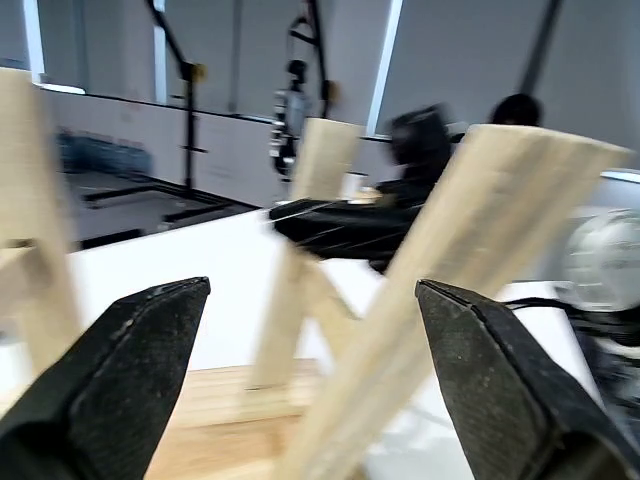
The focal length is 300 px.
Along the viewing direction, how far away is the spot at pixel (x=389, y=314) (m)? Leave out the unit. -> 0.123
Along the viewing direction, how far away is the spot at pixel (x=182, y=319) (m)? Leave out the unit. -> 0.083
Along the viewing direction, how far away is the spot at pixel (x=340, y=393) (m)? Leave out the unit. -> 0.148
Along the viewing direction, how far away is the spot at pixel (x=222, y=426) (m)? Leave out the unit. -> 0.243
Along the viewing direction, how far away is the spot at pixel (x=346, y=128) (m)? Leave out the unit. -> 0.190
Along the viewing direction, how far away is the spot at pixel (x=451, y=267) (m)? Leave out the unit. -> 0.113
